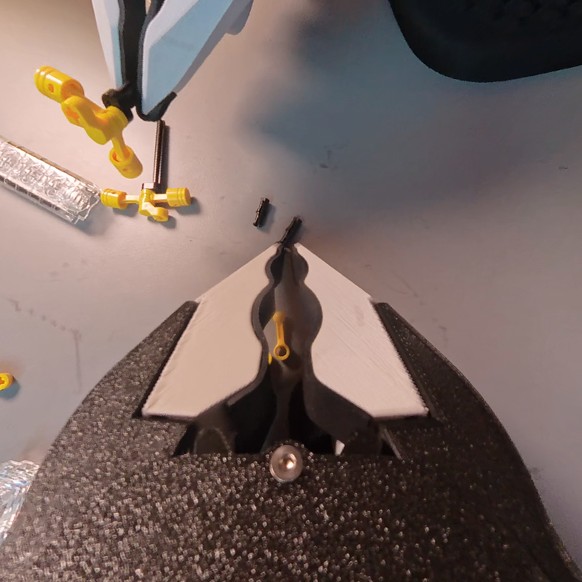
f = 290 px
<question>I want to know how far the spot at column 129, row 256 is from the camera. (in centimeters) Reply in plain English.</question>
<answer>From where the picture was taken, the spot at column 129, row 256 is about 15.6 centimeters away.</answer>
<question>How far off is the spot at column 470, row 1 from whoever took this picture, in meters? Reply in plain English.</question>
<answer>The spot at column 470, row 1 appears at a camera distance of 0.160 meters.</answer>
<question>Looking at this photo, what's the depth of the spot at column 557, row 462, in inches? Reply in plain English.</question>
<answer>Looking through the camera, the spot at column 557, row 462 is about 5.2 inches away.</answer>
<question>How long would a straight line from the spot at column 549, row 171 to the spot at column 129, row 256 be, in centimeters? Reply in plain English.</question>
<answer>Straight-line distance, the spot at column 549, row 171 to the spot at column 129, row 256: 23.4 centimeters.</answer>
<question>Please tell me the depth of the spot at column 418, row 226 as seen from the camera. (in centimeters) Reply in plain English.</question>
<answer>The range from the camera to the spot at column 418, row 226 is 15.5 centimeters.</answer>
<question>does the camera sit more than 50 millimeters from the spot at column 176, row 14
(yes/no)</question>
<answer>yes</answer>
